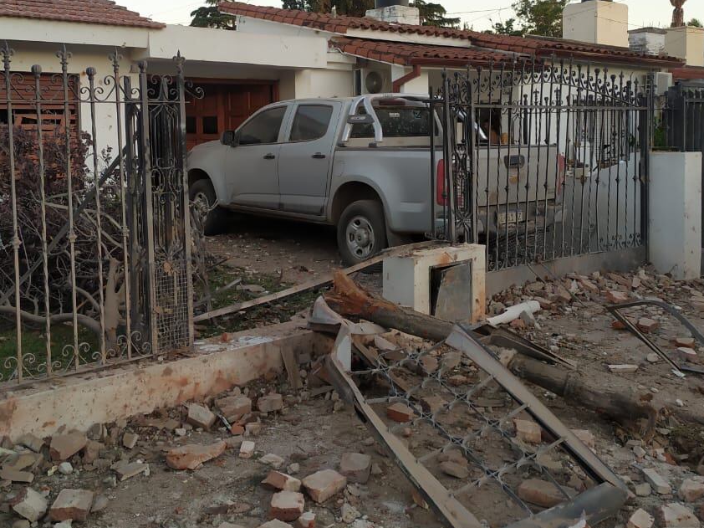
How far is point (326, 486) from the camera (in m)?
3.381
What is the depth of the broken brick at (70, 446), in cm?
375.8
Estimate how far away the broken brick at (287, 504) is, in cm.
318.6
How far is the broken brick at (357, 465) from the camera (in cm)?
358.9
